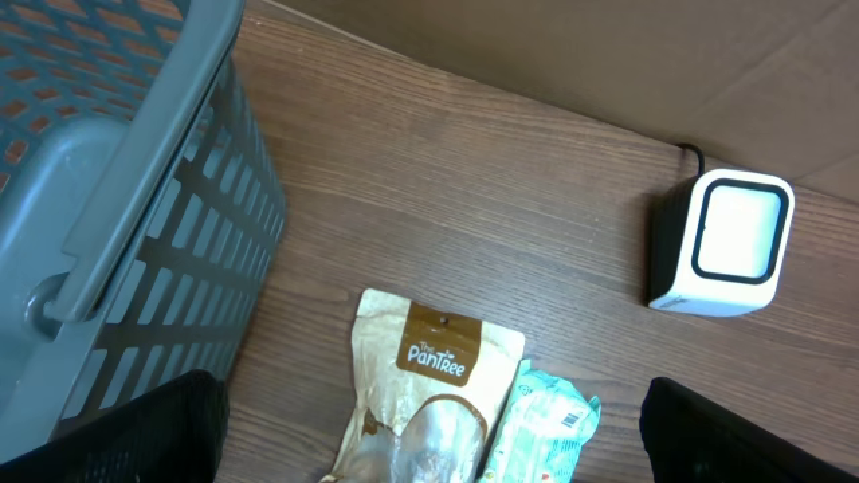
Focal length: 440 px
For the teal pack and the grey basket at 144,203, the object farther from the fingertips of the gripper is the teal pack.
In distance from the camera, the grey basket at 144,203 compared with the PanTree snack bag at 436,357 is closer.
For the grey basket at 144,203 to get to the PanTree snack bag at 436,357, it must be dragged across the image to the right.
